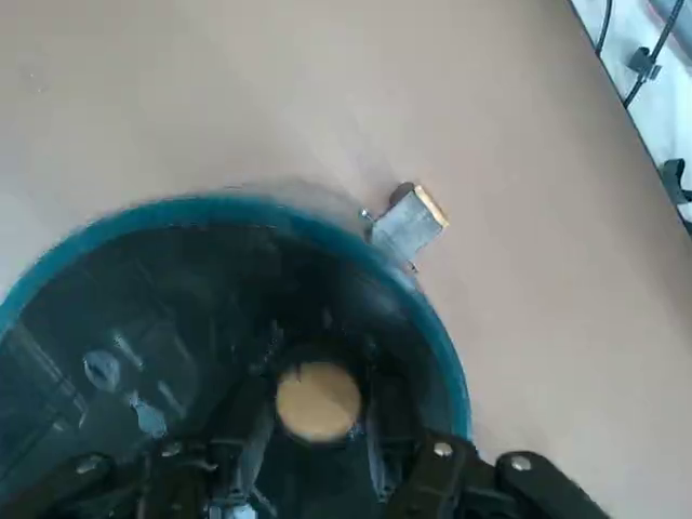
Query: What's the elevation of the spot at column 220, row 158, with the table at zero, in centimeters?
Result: 0 centimeters
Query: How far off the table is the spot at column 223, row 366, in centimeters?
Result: 26 centimeters
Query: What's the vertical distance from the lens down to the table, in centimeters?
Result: 42 centimeters
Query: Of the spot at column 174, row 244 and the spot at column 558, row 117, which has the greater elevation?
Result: the spot at column 174, row 244
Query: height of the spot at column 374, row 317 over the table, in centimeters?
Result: 26 centimeters
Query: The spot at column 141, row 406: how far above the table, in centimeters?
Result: 26 centimeters
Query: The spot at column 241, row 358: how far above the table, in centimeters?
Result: 26 centimeters
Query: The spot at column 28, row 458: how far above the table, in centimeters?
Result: 26 centimeters
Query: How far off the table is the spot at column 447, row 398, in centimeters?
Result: 26 centimeters
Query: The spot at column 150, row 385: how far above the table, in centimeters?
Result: 26 centimeters
